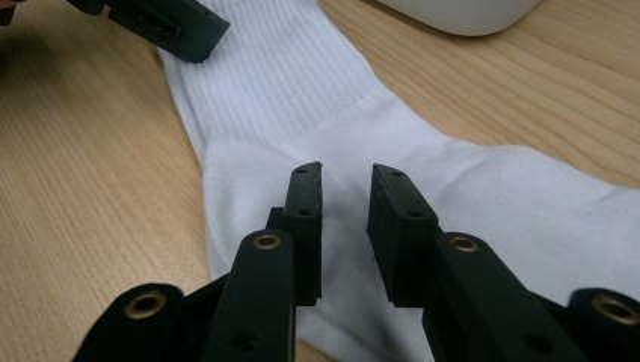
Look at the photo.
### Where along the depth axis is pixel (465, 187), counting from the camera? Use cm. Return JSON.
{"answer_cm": 11.9}

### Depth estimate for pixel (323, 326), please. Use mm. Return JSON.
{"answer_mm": 86}

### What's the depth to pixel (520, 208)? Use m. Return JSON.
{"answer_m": 0.115}

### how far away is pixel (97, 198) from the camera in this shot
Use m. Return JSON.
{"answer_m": 0.125}

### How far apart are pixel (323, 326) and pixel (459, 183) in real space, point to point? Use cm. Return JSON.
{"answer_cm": 7.1}

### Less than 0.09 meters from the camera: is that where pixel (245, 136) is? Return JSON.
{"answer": false}

